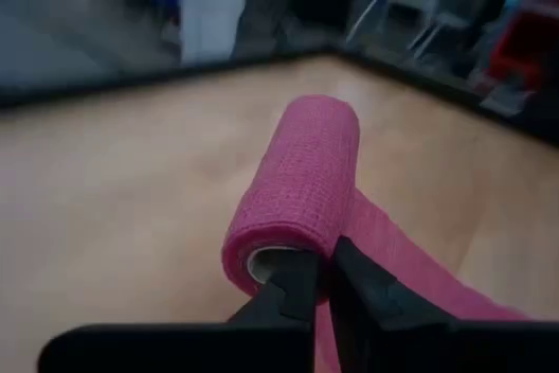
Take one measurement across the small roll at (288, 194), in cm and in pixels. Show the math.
Actual span ≈ 3.2 cm
Endpoints: (255, 179), (345, 220)
Span in pixels = √((345 − 255)² + (220 − 179)²) = 99 px
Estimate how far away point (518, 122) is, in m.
0.510
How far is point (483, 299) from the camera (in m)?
0.224
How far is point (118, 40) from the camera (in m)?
2.683
